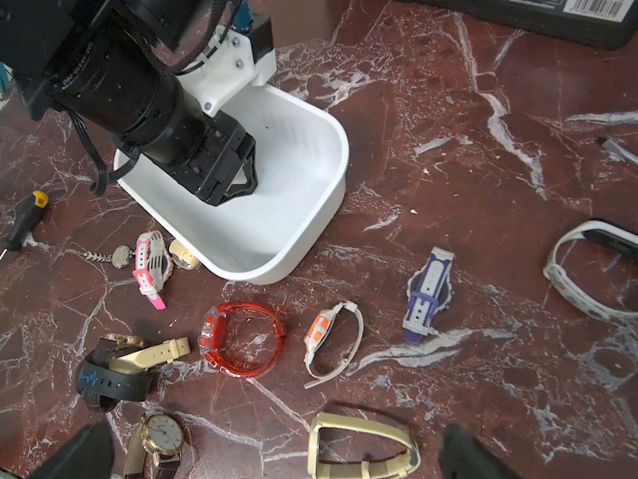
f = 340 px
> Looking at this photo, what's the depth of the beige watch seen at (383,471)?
around 248 mm
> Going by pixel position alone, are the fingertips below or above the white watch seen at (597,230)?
below
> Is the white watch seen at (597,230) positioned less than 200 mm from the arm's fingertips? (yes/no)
no
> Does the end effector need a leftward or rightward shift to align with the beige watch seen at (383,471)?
right
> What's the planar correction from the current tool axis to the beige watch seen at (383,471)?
right by 82 mm / down by 160 mm
